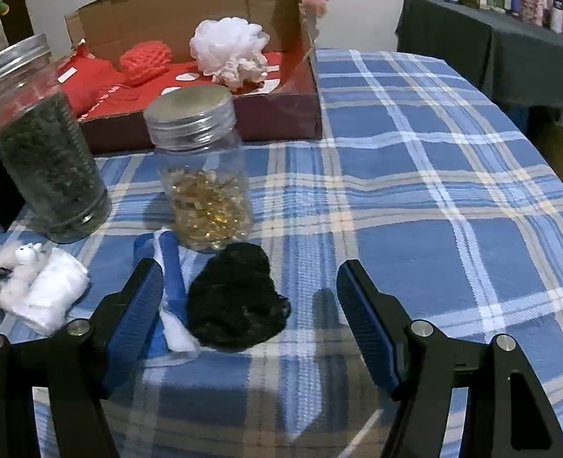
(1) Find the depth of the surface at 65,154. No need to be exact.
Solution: Around 15 centimetres
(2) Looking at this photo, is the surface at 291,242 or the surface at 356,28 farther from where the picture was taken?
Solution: The surface at 356,28
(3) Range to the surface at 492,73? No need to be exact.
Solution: Around 56 centimetres
